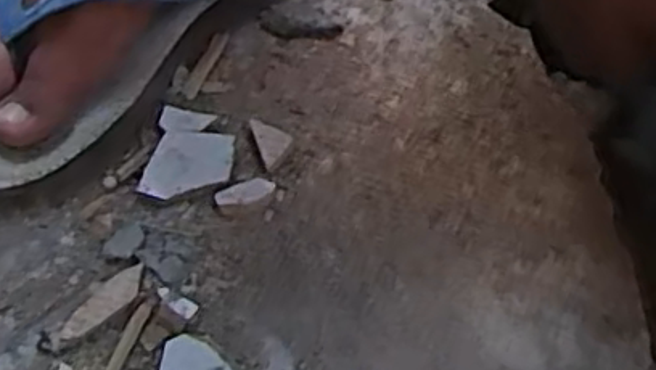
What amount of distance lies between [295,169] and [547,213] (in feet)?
0.386

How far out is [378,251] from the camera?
1.474 feet

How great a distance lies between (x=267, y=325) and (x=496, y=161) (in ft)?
0.440

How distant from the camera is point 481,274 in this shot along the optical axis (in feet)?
1.455

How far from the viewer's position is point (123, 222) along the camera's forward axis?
0.452 metres

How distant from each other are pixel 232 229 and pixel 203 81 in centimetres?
8.7

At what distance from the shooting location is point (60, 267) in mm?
445

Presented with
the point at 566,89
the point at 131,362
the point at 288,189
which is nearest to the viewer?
the point at 131,362

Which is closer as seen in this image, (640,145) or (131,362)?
(131,362)

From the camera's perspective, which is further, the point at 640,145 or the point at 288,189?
the point at 640,145

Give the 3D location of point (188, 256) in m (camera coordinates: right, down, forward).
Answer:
(-0.061, 0.032, 0.442)

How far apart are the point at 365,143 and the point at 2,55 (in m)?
0.175

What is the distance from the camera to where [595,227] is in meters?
0.454

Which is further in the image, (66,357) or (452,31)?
(452,31)

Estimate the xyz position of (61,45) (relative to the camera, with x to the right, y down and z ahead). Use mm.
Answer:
(-122, -64, 461)

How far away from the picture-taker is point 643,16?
0.385 meters

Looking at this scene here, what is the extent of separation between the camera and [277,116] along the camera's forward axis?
0.488 meters

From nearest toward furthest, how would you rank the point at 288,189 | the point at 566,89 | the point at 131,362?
the point at 131,362, the point at 288,189, the point at 566,89

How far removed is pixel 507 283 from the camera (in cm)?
44.1

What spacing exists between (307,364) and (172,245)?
0.081m

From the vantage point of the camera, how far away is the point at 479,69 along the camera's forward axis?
0.505m

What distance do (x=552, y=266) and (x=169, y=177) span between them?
0.177m

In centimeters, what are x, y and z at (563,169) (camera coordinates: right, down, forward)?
(11.0, -0.7, 47.0)
